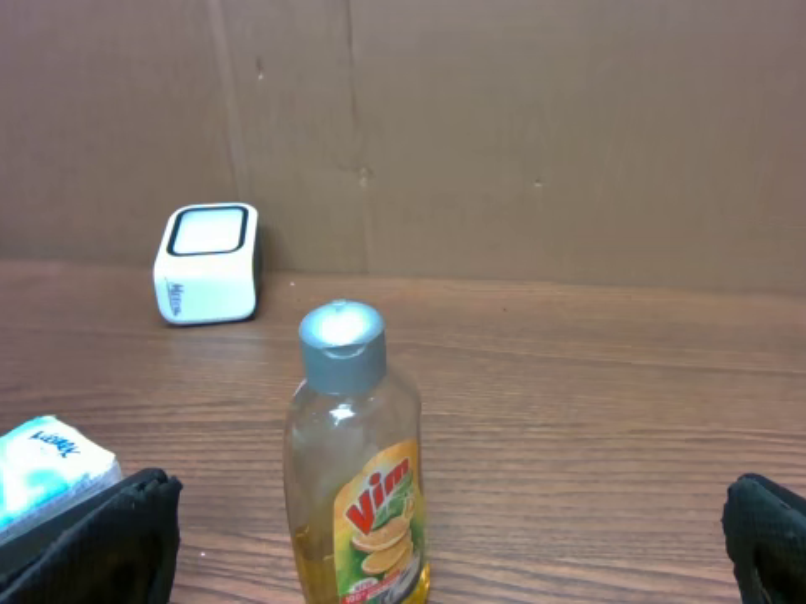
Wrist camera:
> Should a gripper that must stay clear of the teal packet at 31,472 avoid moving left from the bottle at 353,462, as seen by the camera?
yes
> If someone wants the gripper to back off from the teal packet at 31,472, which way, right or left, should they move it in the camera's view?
right
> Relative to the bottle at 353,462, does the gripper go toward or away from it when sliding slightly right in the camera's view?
away from
